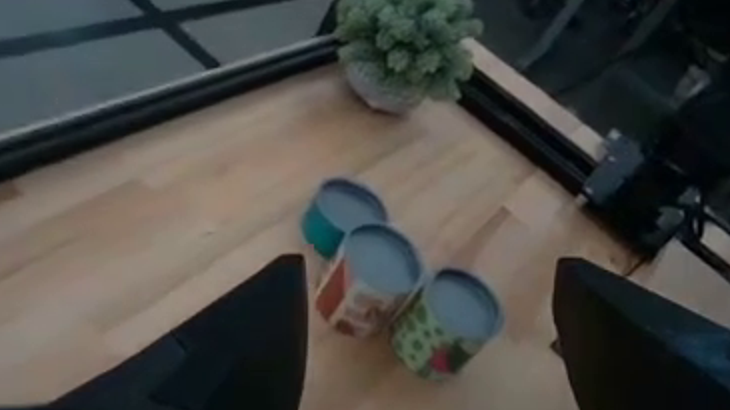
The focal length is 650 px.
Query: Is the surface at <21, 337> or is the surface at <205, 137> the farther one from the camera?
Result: surface at <205, 137>
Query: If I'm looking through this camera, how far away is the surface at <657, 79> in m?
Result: 3.754
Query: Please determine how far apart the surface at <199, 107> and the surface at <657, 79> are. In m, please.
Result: 3.742
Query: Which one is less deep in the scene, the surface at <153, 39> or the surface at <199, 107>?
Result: surface at <199, 107>
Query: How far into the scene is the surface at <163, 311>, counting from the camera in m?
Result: 0.426
